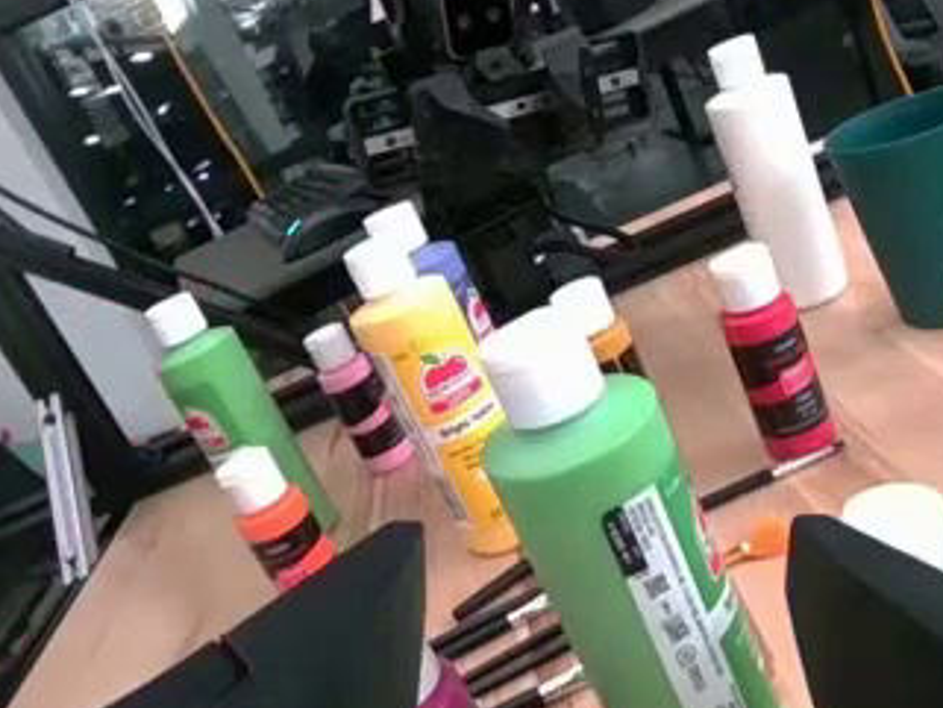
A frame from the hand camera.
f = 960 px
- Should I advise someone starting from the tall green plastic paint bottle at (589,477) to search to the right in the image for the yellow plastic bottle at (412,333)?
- no
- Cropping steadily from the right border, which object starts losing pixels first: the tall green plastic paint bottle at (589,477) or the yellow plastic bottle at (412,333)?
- the tall green plastic paint bottle
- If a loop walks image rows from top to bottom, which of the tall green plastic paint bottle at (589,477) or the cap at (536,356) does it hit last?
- the tall green plastic paint bottle
